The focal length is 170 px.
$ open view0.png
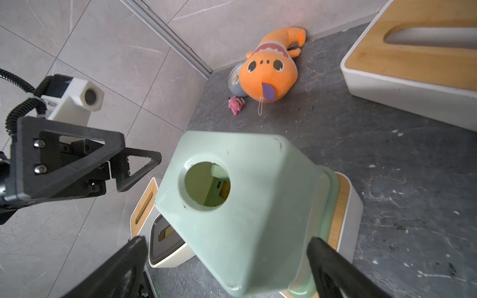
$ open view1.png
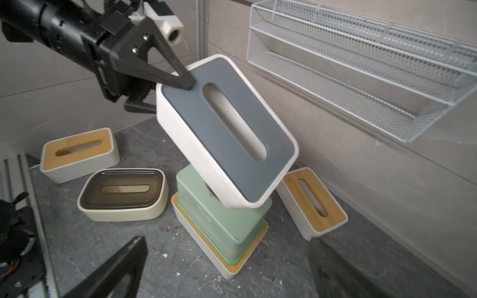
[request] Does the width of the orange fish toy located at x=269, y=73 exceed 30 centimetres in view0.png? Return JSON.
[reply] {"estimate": false}
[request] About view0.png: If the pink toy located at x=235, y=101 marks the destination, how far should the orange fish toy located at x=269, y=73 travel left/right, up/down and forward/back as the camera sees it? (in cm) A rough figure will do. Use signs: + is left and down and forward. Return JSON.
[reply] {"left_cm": 6, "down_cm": 2, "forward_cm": 14}
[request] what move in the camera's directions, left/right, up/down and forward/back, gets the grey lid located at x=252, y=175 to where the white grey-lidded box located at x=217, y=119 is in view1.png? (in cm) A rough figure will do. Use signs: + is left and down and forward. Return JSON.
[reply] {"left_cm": 4, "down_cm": -6, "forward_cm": 0}
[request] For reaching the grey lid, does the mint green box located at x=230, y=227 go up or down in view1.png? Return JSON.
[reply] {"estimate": "up"}
